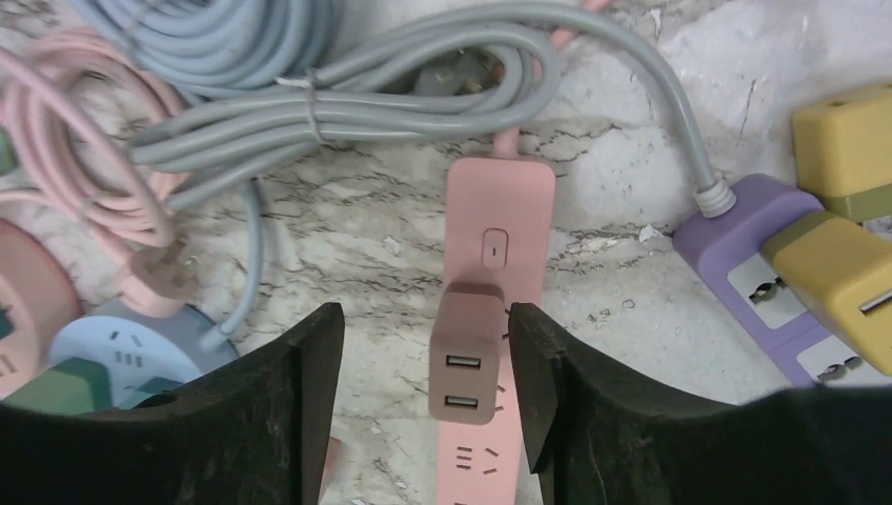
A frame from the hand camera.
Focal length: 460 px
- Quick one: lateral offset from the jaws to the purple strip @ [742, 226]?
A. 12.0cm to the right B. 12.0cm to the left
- A
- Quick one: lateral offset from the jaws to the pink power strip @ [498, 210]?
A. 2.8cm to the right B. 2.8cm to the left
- A
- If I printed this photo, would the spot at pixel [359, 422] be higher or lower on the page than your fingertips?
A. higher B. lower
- B
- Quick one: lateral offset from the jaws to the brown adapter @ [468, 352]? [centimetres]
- 1.4cm to the right.
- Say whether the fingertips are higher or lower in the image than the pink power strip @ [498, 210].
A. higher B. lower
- B
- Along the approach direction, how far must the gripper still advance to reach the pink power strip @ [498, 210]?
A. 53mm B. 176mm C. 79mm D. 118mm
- A
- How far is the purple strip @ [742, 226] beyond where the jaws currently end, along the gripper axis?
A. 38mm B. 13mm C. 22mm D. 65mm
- A
